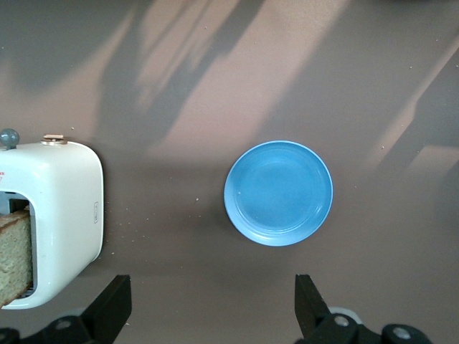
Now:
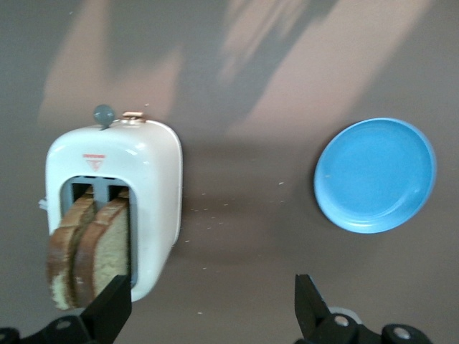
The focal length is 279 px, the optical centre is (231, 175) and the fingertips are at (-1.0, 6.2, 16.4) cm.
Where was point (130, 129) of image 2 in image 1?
[39, 150]
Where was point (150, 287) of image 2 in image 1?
[49, 294]
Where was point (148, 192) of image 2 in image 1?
[46, 205]
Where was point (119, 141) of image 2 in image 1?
[19, 160]
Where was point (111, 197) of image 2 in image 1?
[13, 209]
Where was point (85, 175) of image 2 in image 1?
out of view
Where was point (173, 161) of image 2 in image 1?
[84, 179]
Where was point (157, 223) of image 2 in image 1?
[57, 234]
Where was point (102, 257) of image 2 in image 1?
out of view
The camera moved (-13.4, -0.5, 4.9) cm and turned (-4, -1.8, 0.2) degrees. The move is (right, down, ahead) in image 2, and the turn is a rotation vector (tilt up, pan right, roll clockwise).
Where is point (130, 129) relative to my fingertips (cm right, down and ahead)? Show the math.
Match in image 1: (39, 150)
Lens distortion: small
With the camera's turn undone = (39, 150) rotated by (4, 1.8, -0.2) degrees = (50, 132)
Disparity in x = 50 - 130 = -80 px
Pixels from centre = 50 - 231 = -181 px
Depth = (focal length × move right - pixels from centre × move ahead) / disparity = (279 × (-13.4) - (-181) × 4.9) / (-80) = (-3738.6 - (-886.9)) / (-80) = -2851.7 / (-80) = 35.6 cm
Right of the camera = (x - centre x) × depth / focal length = (130 - 231) × 35.6 / 279 = -12.9 cm
Down from the camera = (y - centre y) × depth / focal length = (129 - 175) × 35.6 / 279 = -5.9 cm
Offset = (right, down, depth) - fingertips = (-12.9, -5.9, 35.6) - (-1.0, 6.2, 16.4) = (-11.9, -12.1, 19.2) cm
Between the fingers? no
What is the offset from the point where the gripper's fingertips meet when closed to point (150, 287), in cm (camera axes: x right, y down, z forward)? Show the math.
Match in image 1: (49, 294)
Lens distortion: small
With the camera's turn undone = (49, 294) rotated by (4, 1.8, -0.2) degrees = (66, 270)
Disparity in x = 66 - 150 = -84 px
Pixels from centre = 66 - 231 = -165 px
Depth = (focal length × move right - pixels from centre × move ahead) / disparity = (279 × (-13.4) - (-165) × 4.9) / (-84) = (-3738.6 - (-808.5)) / (-84) = -2930.1 / (-84) = 34.9 cm
Right of the camera ≈ -10.3 cm
Down from the camera ≈ 14.1 cm
Offset = (right, down, depth) - fingertips = (-10.3, 14.1, 34.9) - (-1.0, 6.2, 16.4) = (-9.3, 7.9, 18.5) cm
Between the fingers? no
